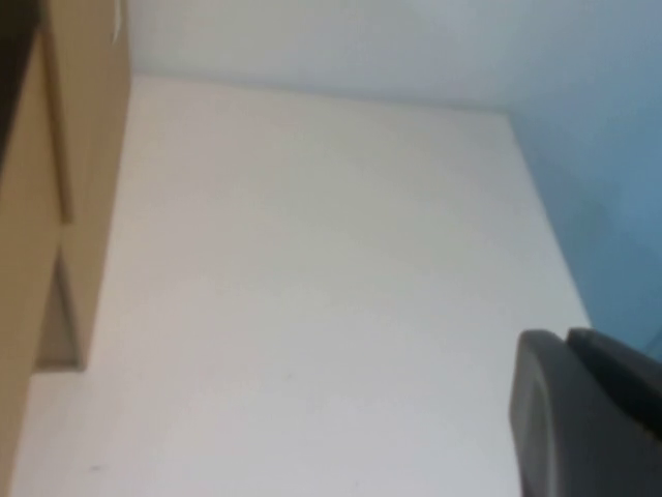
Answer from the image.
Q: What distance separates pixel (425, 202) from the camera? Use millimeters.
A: Close to 623 mm.
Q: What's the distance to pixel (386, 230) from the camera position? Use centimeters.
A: Roughly 58.9 cm.
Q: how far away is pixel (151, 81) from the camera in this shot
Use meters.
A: 0.690 m, roughly.
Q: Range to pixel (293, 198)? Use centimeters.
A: I'd say 59.9 cm.
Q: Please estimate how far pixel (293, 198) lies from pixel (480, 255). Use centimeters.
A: My estimate is 18.5 cm.
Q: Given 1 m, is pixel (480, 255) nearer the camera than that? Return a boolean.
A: True
